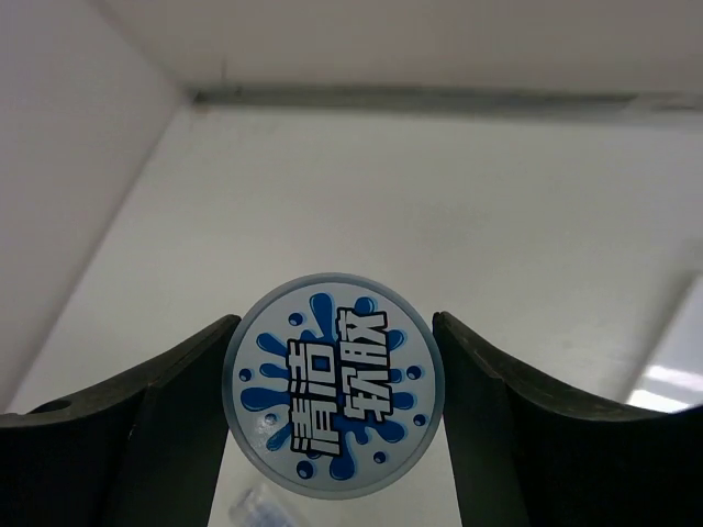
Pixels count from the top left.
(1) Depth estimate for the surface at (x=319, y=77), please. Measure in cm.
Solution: It's roughly 53.4 cm from the lens.
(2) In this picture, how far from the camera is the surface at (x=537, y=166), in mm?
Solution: I'd say 419 mm.
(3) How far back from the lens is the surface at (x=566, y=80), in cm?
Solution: Its depth is about 41.4 cm.
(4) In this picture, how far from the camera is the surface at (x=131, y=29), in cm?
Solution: I'd estimate 56.4 cm.
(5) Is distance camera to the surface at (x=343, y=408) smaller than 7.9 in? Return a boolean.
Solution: True
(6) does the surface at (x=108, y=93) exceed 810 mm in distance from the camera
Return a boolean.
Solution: False
